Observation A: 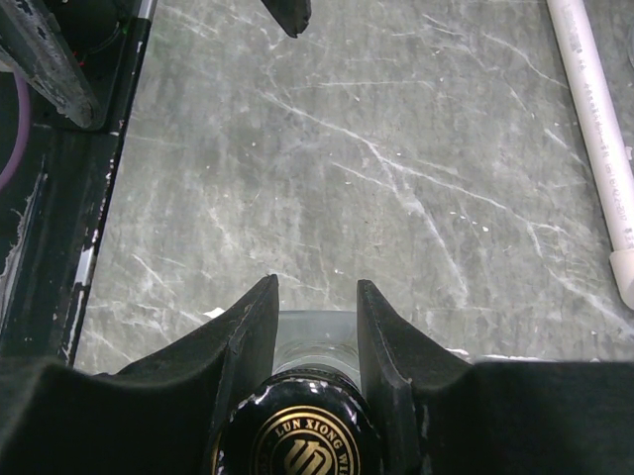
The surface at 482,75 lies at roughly 0.370 m from the camera.
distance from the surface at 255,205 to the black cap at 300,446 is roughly 0.305 m
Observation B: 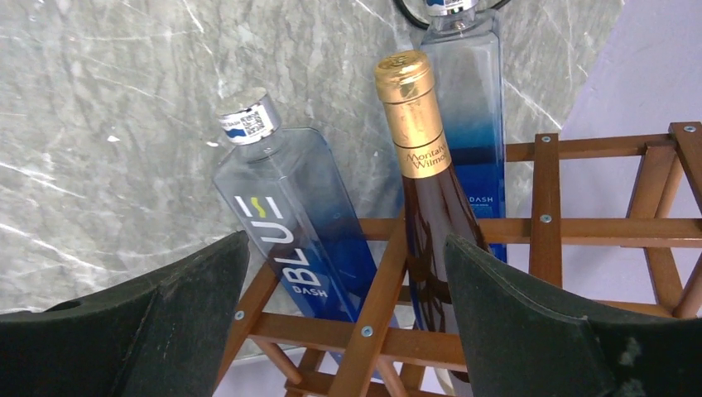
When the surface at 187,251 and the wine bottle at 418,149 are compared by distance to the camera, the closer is the wine bottle at 418,149.
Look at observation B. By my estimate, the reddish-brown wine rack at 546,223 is 0.261 m from the camera.
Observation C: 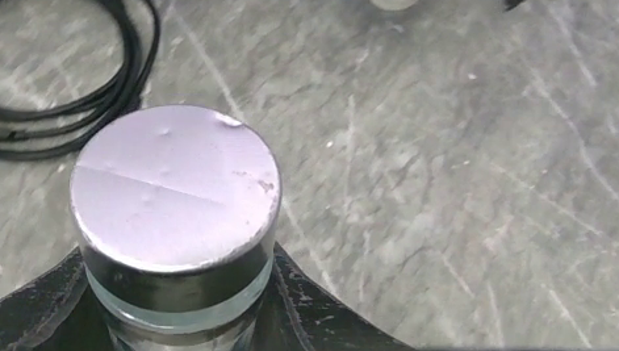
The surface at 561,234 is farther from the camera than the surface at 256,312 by 0.296 m.
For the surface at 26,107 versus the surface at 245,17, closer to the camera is the surface at 26,107.
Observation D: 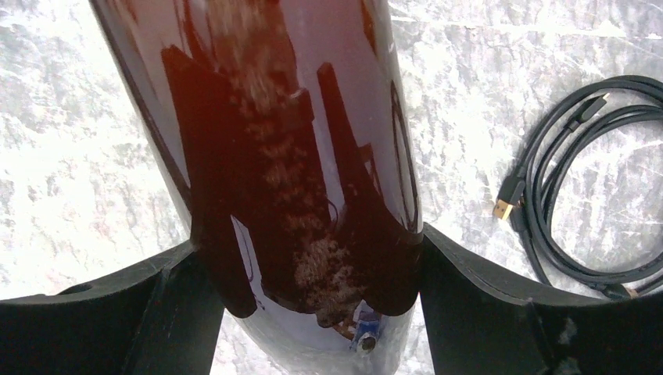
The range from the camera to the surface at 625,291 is 0.265 m.
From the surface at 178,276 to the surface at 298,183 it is 0.048 m.
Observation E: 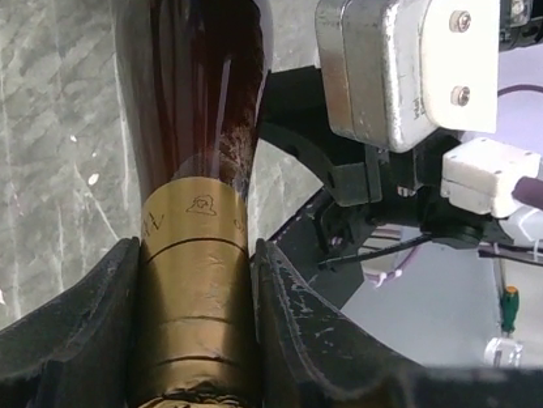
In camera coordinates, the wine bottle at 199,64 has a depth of 0.179 m.
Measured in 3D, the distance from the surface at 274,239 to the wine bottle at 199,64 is 0.324 m.
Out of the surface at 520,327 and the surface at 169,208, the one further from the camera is the surface at 520,327.
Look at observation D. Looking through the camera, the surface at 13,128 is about 0.196 m away.
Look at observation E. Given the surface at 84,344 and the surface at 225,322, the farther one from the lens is the surface at 225,322.
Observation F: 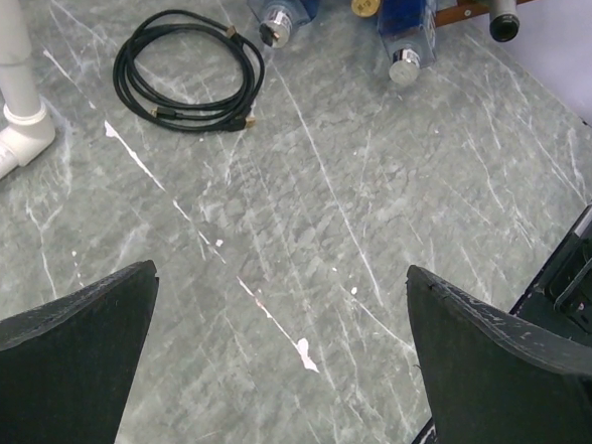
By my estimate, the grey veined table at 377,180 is 0.512 m from the camera.
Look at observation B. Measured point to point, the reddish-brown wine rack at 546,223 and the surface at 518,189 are 0.248 m apart.
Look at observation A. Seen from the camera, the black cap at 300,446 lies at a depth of 0.076 m.
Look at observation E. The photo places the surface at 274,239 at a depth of 0.493 m.
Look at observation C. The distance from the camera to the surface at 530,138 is 0.439 m.
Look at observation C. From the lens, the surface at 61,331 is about 0.075 m away.
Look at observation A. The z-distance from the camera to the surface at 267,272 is 0.359 m.
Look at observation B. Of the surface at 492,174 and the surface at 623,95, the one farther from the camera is the surface at 623,95.
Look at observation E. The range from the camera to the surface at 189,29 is 0.191 m.
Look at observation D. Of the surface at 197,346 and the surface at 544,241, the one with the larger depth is the surface at 544,241.
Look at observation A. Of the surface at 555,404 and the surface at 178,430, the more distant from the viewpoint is the surface at 178,430.
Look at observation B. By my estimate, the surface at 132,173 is 0.271 m from the camera.
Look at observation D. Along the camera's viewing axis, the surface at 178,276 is 0.092 m out.
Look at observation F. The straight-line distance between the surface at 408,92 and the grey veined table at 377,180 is 0.167 m.
